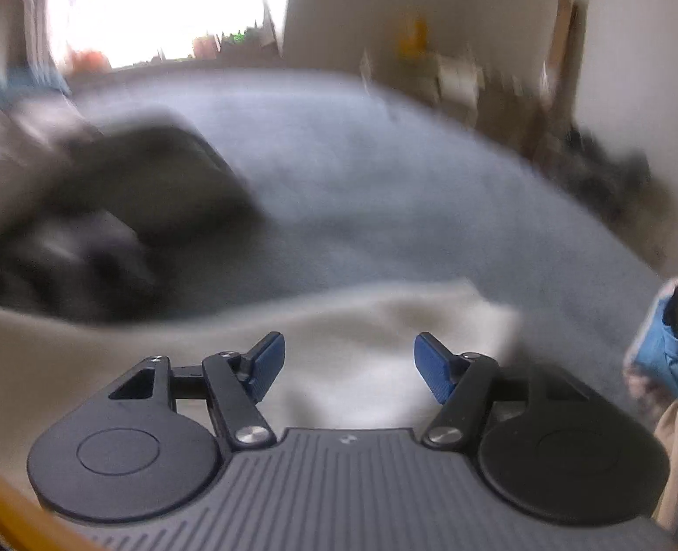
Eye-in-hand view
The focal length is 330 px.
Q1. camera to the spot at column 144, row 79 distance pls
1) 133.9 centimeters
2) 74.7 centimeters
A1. 1) 133.9 centimeters

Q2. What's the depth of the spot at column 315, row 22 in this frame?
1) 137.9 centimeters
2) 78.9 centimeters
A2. 1) 137.9 centimeters

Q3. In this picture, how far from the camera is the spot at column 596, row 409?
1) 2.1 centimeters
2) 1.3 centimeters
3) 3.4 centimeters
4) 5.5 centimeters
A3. 4) 5.5 centimeters

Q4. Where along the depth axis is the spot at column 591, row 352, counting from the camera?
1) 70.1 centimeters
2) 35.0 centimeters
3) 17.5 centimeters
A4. 3) 17.5 centimeters

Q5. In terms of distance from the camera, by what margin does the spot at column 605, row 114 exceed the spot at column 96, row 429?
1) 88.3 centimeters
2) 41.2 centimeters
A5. 1) 88.3 centimeters

